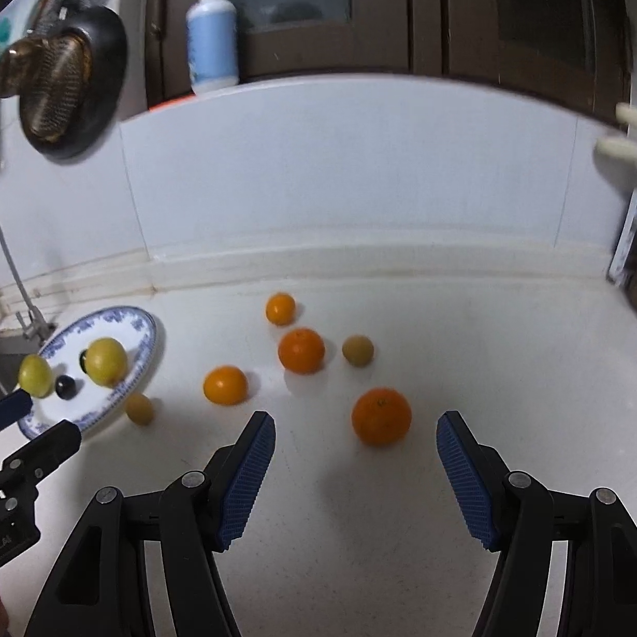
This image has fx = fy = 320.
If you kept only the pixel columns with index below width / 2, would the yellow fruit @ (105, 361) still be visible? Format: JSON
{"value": "yes"}
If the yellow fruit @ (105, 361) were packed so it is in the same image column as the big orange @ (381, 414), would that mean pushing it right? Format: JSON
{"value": "yes"}
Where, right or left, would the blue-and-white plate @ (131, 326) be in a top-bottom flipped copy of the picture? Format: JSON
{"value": "left"}
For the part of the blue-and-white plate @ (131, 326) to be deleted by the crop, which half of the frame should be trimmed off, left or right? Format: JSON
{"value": "left"}
